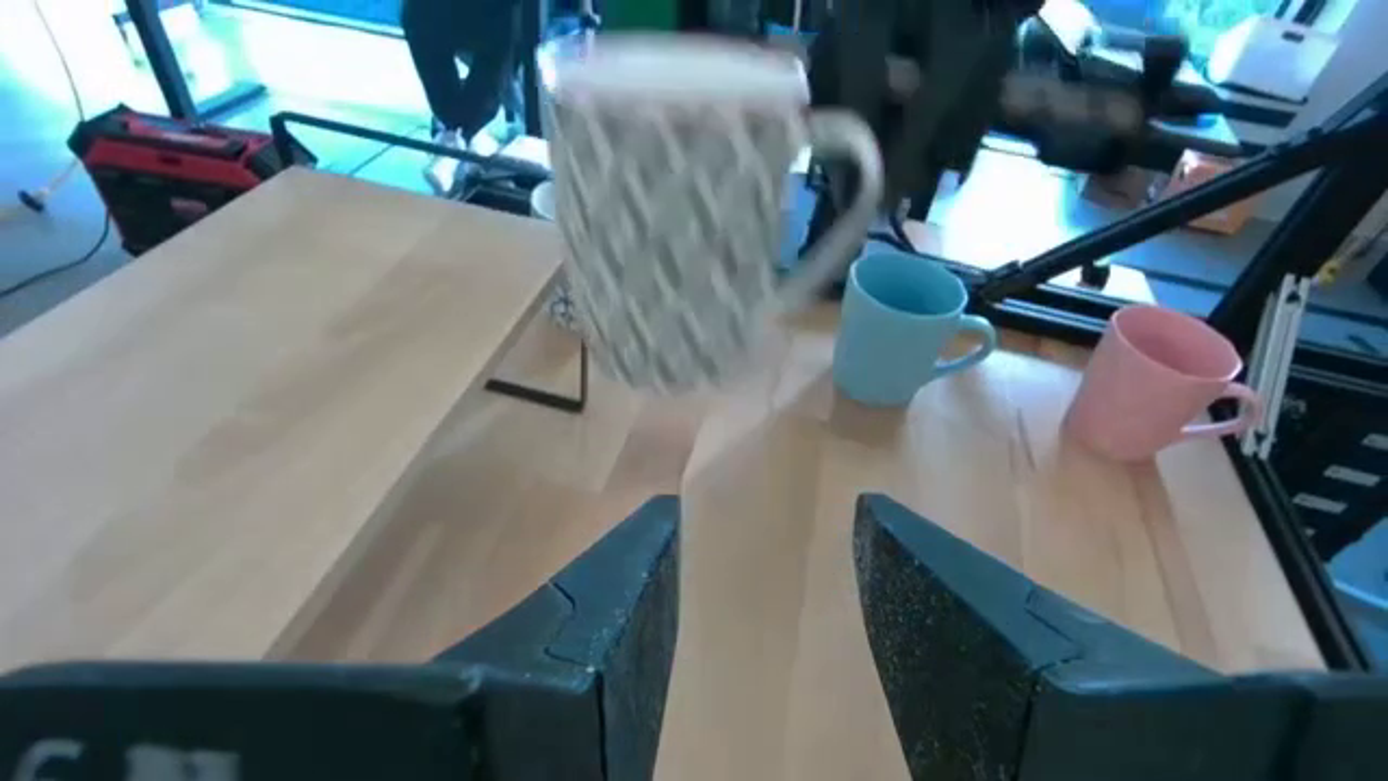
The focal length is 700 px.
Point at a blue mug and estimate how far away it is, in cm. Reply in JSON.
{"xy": [903, 317], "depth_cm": 49.9}
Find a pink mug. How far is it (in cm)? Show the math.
Position in the image: (1159, 372)
Edges: (1089, 361), (1246, 427)
Size in the image = √((1246 - 1089)² + (427 - 361)²) = 170 px
Actual size ≈ 12.9 cm
Distance = focal length × actual size / size in the image = 700 × 12.9 / 170 = 53.1 cm
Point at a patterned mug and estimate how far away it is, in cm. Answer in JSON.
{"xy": [682, 122], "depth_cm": 19.5}
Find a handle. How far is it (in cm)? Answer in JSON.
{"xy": [1237, 391], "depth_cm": 50.5}
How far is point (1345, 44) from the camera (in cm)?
256.8
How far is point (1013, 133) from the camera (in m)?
0.275
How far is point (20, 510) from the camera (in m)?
0.249
